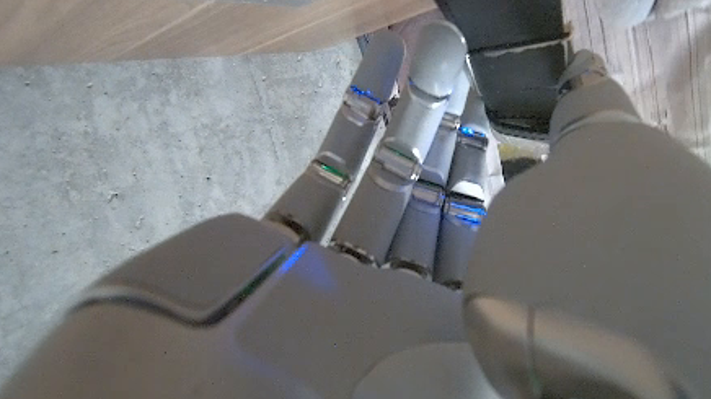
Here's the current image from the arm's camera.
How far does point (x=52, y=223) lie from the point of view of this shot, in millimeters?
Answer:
439 millimeters
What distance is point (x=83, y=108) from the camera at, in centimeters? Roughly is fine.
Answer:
46 centimeters
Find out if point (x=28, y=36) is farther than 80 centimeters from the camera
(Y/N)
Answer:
N
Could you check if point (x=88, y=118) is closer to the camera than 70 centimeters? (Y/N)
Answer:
Y
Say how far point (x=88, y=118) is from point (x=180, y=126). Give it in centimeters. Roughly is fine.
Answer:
9 centimeters
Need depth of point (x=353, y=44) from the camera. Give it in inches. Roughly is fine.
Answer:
29 inches
